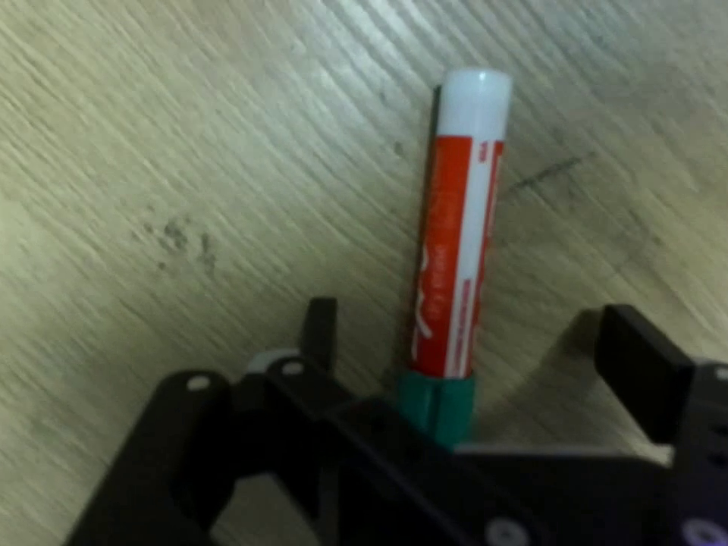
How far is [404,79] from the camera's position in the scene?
156 millimetres

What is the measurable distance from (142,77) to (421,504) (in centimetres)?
13.5

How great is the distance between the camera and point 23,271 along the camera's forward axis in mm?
158

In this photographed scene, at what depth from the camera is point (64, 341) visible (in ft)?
0.529

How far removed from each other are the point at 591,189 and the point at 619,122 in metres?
0.020

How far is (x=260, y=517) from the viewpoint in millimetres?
172

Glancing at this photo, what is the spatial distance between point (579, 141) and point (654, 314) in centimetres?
5.7

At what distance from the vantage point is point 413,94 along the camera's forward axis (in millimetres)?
157

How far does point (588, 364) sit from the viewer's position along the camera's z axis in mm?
170

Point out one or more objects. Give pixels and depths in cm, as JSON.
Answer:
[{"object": "marker", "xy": [453, 250], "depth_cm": 15.1}]

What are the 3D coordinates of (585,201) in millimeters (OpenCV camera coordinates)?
(65, -21, 164)

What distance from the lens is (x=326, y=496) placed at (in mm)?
100

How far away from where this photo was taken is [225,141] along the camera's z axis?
156 millimetres

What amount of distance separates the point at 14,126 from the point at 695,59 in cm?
19.2

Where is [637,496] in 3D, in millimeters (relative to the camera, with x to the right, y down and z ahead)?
(42, 35, 87)
